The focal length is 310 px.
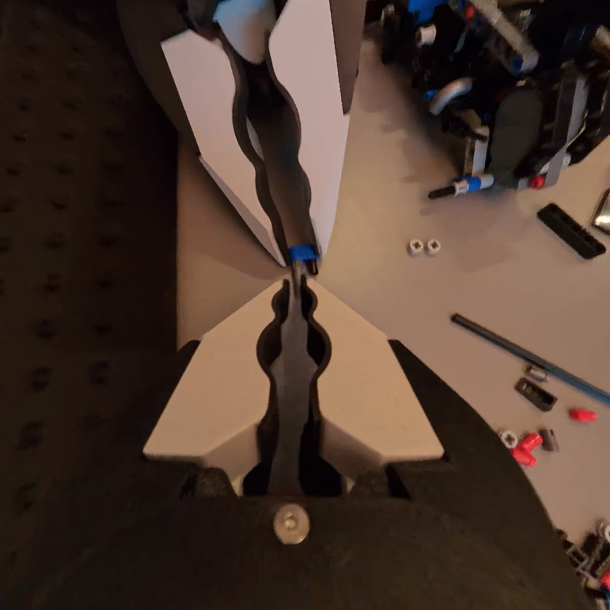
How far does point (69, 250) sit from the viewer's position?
0.466 feet

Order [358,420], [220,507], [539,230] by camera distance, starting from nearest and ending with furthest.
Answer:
[220,507]
[358,420]
[539,230]

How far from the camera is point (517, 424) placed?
0.152 meters

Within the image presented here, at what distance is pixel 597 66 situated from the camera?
14.2 centimetres

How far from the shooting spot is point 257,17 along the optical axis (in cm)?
13.1

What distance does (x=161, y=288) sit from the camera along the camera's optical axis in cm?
15.0

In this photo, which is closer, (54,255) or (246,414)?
(246,414)

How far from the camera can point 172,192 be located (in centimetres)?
17.4

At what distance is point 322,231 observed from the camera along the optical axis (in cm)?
15.4

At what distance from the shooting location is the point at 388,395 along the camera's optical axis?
3.04 inches

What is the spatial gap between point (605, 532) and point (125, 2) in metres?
0.290

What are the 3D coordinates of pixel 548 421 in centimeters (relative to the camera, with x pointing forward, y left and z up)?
(15.3, -11.9, -5.7)

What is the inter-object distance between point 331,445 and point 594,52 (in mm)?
200

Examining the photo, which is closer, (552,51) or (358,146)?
(552,51)

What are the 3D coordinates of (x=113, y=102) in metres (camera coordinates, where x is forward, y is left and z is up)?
(0.170, 0.107, 0.113)

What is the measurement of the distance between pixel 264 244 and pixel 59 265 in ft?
0.315

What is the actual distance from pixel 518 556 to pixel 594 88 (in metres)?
0.192

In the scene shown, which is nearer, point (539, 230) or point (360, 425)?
point (360, 425)

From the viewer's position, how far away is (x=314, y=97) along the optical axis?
0.126 metres

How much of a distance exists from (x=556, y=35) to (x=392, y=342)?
152 millimetres

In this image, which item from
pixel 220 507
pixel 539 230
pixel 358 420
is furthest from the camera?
pixel 539 230

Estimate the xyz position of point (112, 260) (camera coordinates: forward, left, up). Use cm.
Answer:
(14.3, 9.1, 2.1)

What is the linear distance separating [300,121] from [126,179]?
95mm
